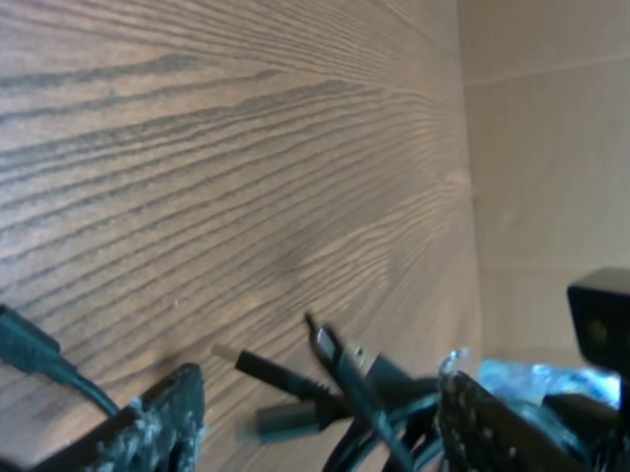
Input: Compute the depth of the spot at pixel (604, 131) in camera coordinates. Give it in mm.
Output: Approximately 734 mm.
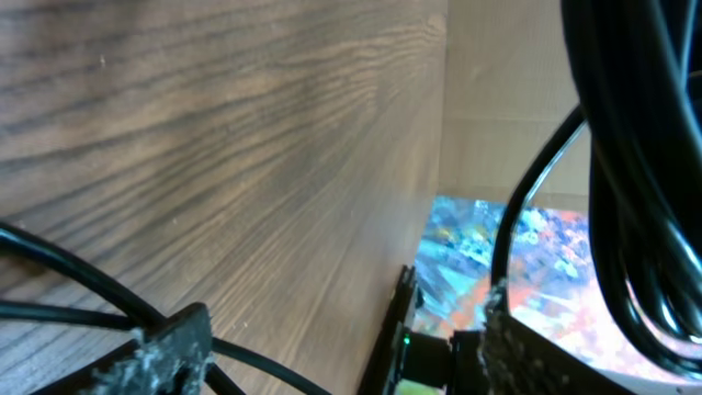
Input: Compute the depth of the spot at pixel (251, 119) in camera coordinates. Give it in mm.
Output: Approximately 166 mm.
